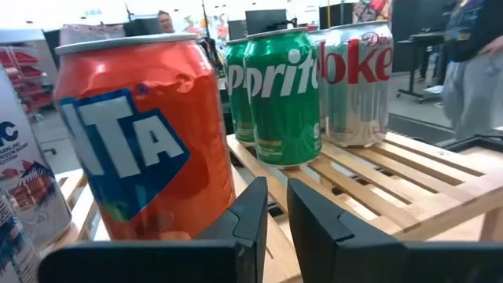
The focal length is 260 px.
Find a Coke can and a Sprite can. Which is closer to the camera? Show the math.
Coke can: pixel (357, 46), depth ≈ 23.0 cm
Sprite can: pixel (280, 56), depth ≈ 20.2 cm
Compare the depths: 20.2 < 23.0
Answer: Sprite can
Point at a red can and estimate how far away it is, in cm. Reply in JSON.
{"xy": [137, 99], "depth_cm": 10.0}
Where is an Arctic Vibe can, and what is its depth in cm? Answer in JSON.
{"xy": [20, 259], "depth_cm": 12.3}
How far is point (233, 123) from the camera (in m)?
0.314
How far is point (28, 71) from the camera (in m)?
4.765
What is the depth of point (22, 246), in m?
0.127
